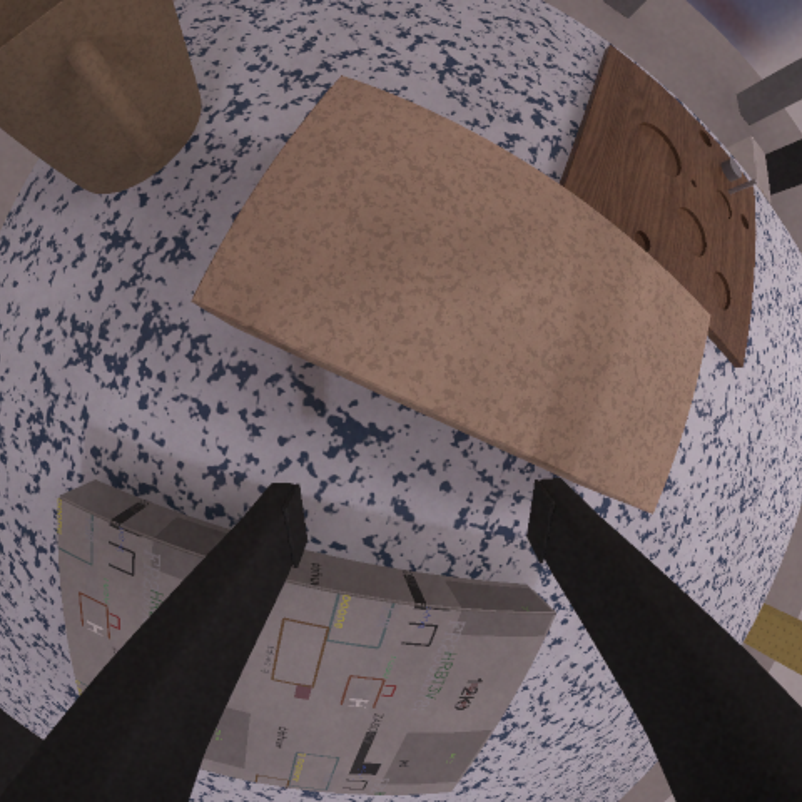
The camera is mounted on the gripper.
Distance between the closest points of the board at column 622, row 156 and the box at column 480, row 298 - 38 mm
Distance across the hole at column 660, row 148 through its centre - 49 mm
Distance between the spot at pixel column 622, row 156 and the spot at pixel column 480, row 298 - 192 mm
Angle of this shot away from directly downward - 11 deg
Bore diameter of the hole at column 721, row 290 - 30 mm
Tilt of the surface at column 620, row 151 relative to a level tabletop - 0 deg
